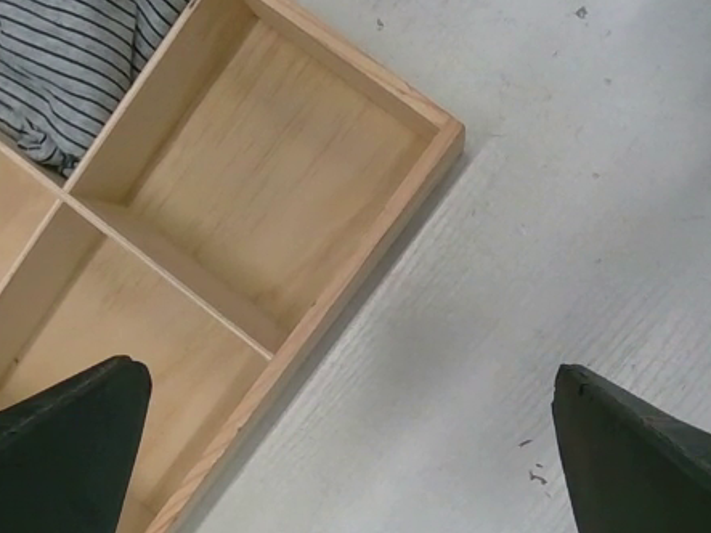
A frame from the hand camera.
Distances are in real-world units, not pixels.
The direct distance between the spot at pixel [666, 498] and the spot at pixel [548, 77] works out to 241 millimetres.
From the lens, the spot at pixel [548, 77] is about 299 millimetres away.
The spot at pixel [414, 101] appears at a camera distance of 259 millimetres.
